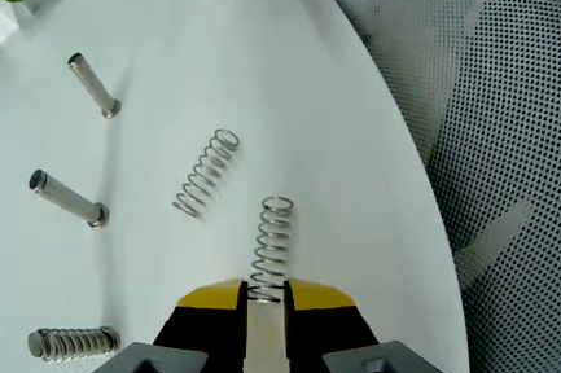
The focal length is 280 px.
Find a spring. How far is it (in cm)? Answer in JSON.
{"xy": [217, 154], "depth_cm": 16.5}
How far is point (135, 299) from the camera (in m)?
0.13
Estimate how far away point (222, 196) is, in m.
0.15
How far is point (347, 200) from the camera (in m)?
0.14
